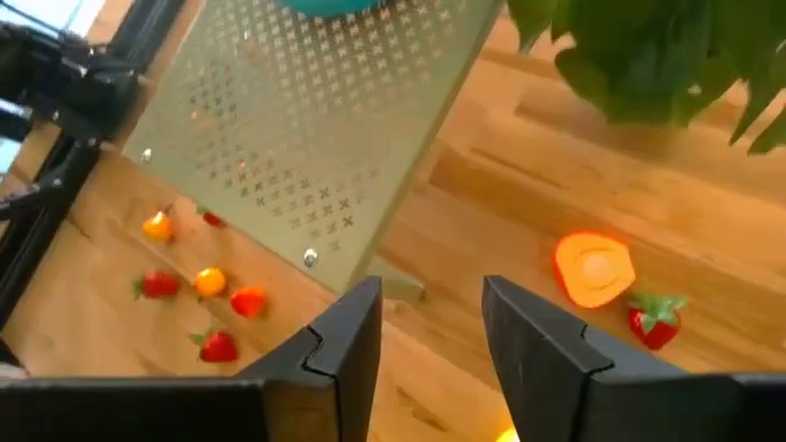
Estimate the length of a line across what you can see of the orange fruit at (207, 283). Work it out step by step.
Actual size ≈ 2.9 cm
Opposite edges: (197, 289), (223, 276)
Apparent size = √((223 - 197)² + (289 - 276)²) = 29 px
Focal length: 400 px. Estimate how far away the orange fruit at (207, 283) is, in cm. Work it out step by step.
Distance from the camera = focal length · actual size / apparent size = 400 · 2.9 / 29 = 40.0 cm
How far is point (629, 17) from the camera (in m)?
0.15
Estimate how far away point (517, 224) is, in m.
0.34
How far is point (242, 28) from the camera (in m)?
0.29
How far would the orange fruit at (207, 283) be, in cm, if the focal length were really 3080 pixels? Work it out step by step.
Distance from the camera = focal length · actual size / apparent size = 3080 · 2.9 / 29 = 308.0 cm
